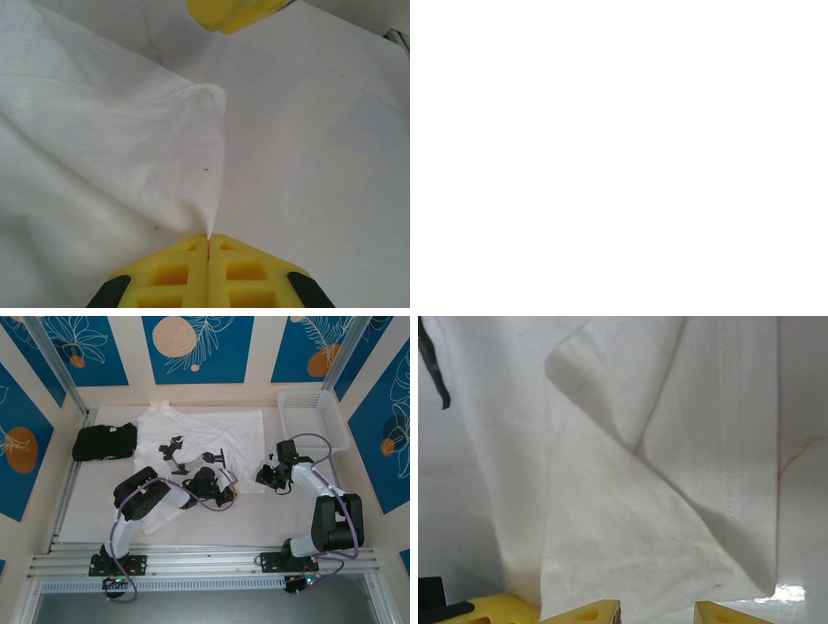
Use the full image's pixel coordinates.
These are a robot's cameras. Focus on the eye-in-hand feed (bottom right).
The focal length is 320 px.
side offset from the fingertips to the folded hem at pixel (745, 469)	35 mm right
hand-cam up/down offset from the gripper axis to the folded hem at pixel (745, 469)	27 mm up
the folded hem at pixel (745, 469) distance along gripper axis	50 mm
